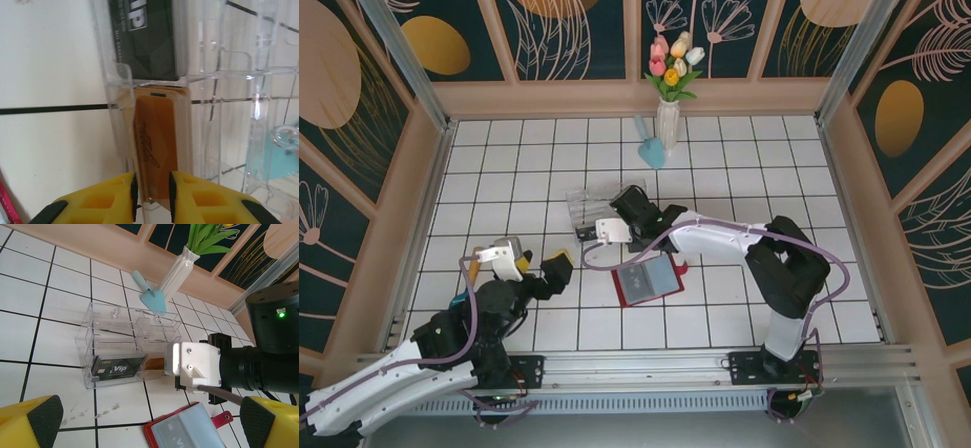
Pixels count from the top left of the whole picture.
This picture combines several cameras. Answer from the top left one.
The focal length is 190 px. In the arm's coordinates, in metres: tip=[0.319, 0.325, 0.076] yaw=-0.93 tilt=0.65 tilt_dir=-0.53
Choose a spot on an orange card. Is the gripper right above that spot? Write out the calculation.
Orange card: at (156, 144)
Where the gripper would land: (106, 144)
Offset right in the image ≈ 0.017 m
Offset up in the image ≈ 0.010 m
Image right, in the arm's axes = (cos(yaw), sin(yaw)) = (cos(-0.93), sin(-0.93)) = (0.598, -0.802)
Image up, in the arm's axes = (-sin(yaw), cos(yaw)) = (0.802, 0.598)
Move = offset right · image right + offset up · image up = 0.017 · (0.598, -0.802) + 0.010 · (0.802, 0.598) = (0.018, -0.008) m
Target = tip + move = (0.319, 0.325) + (0.018, -0.008) = (0.337, 0.317) m
Length of the move = √(0.018² + (-0.008)²) = 0.01970 m
Lined up (within 0.02 m)? 0.01970 < 0.02, so yes
